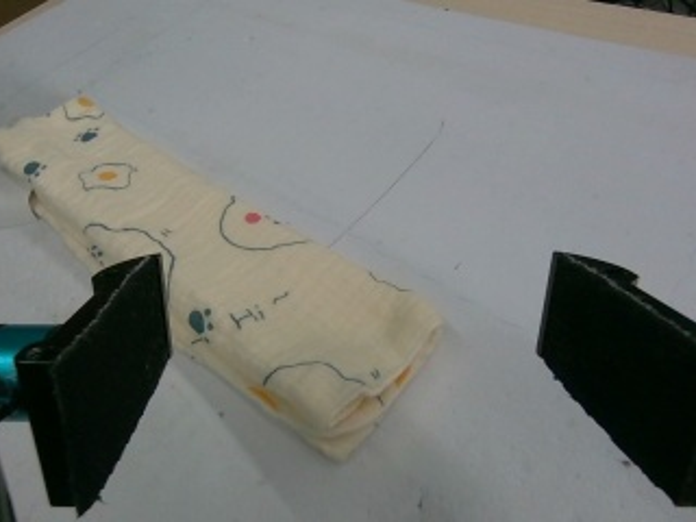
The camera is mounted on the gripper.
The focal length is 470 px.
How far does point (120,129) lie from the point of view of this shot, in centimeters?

28.7 centimeters

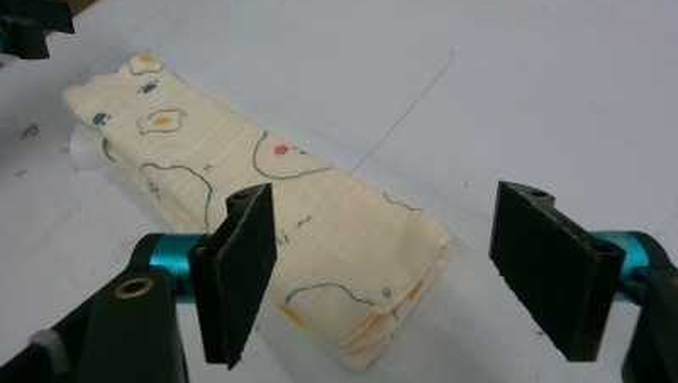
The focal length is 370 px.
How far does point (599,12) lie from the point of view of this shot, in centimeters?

21.5 centimeters

